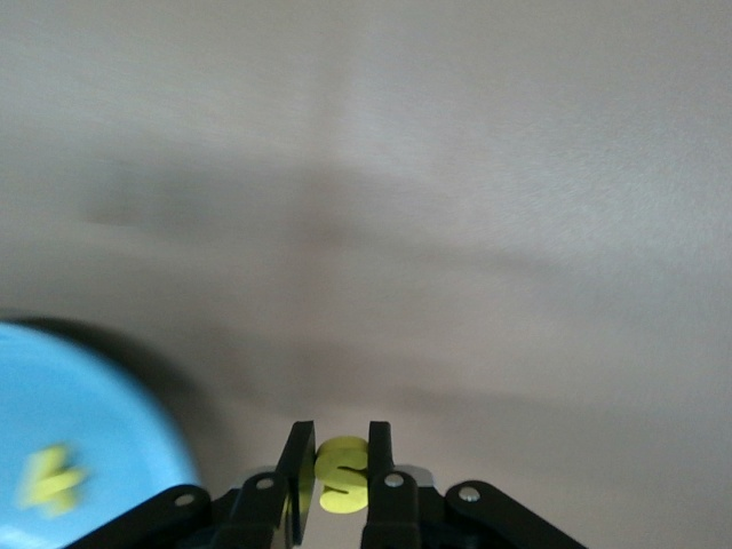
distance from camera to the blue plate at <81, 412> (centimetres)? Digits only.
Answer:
21.8
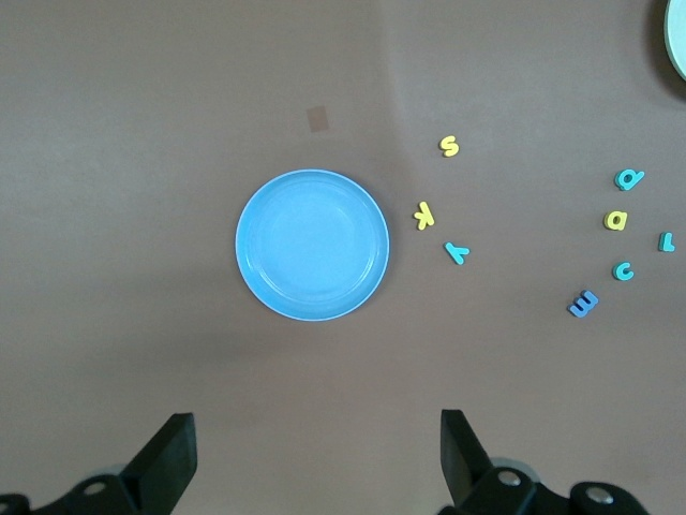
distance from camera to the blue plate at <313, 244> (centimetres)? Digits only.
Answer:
55.4
